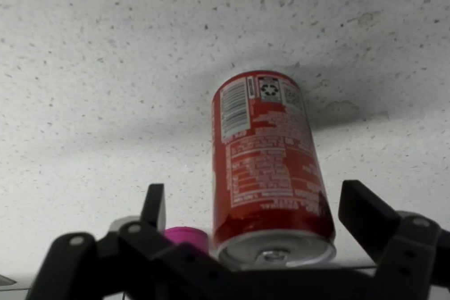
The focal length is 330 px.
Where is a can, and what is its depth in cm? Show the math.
Location: (265, 156)
Endpoints: (212, 173), (318, 165)
Size in pixels = √((318 - 212)² + (173 - 165)²) = 106 px
Real size ≈ 5.3 cm
Depth = focal length · real size / size in pixels = 330 · 5.3 / 106 = 16.5 cm
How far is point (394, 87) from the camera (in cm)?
20.2
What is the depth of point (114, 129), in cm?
24.2
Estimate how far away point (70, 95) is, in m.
0.22
